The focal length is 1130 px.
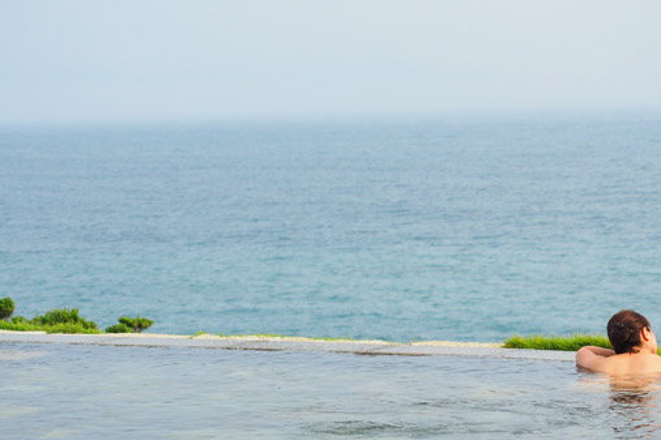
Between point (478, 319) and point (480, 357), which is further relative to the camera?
point (478, 319)

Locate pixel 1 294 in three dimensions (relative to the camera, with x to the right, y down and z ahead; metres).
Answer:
(-18.02, 4.09, 62.71)

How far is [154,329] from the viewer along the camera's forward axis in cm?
5386

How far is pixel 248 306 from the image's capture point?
5879 cm

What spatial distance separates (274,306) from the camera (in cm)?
5862

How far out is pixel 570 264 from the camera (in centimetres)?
6836

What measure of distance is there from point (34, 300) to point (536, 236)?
35.7 metres

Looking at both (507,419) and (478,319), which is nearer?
(507,419)

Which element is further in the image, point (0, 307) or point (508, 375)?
point (0, 307)

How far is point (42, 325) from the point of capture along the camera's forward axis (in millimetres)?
15440

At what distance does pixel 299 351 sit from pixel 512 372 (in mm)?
2655

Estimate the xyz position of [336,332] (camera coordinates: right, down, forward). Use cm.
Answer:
(27, 519, 5229)

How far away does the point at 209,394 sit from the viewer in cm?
1083

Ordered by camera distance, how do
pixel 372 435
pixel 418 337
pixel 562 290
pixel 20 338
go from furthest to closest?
pixel 562 290
pixel 418 337
pixel 20 338
pixel 372 435

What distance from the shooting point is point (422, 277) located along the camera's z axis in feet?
213

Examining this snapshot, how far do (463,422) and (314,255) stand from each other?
64308mm

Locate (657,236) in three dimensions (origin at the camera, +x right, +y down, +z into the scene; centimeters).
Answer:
(2259, 117, 7766)

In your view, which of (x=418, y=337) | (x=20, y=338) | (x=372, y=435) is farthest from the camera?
(x=418, y=337)

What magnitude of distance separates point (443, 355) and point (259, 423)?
3314 mm

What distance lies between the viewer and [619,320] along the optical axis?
36.9 ft

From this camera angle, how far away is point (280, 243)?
257 feet

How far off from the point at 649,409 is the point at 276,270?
59.2 meters

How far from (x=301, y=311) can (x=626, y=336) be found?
46.5 m
